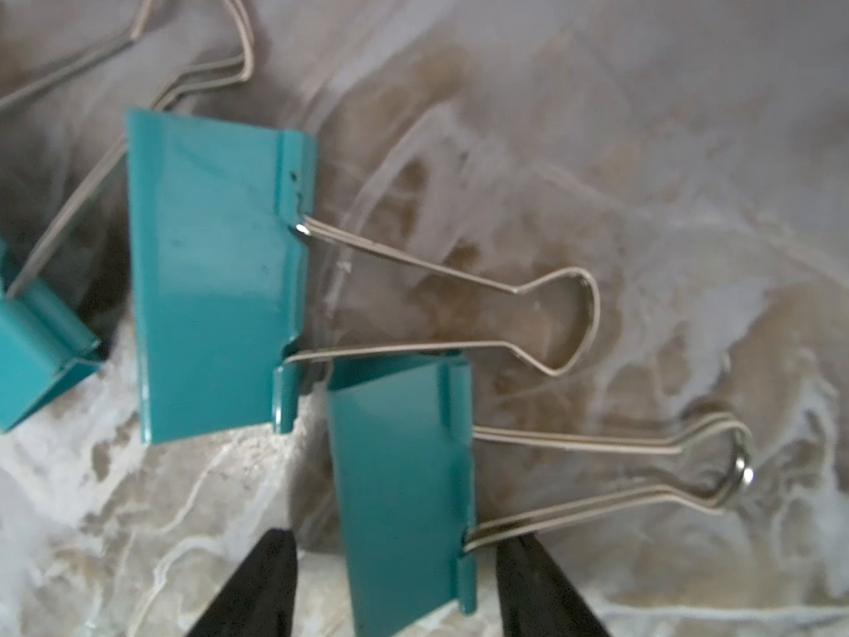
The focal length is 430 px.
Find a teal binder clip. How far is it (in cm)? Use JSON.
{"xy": [405, 432], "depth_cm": 7.5}
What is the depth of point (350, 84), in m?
0.07
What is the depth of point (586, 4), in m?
0.07
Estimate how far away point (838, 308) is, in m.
0.08
